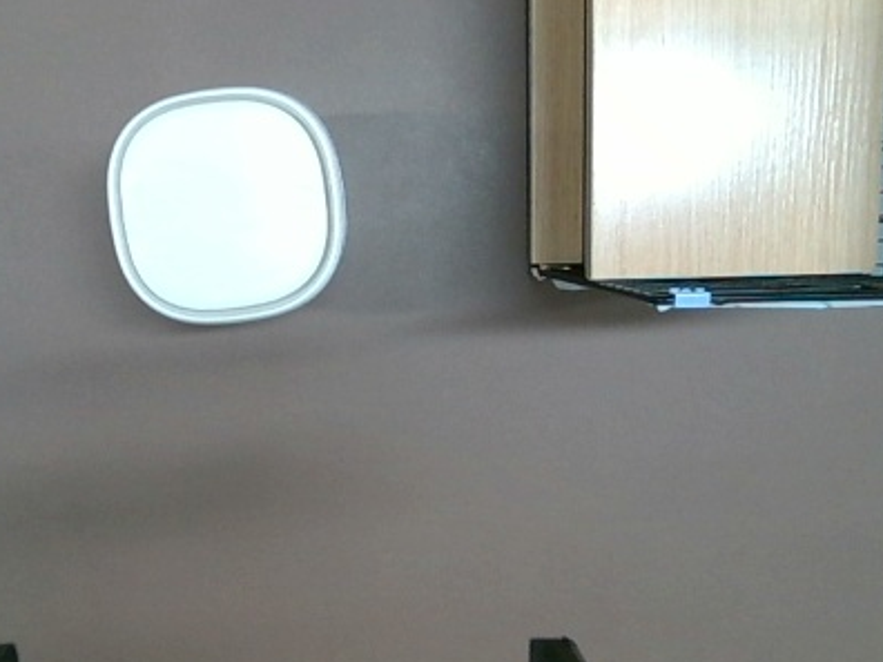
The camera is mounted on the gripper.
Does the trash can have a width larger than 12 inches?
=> No
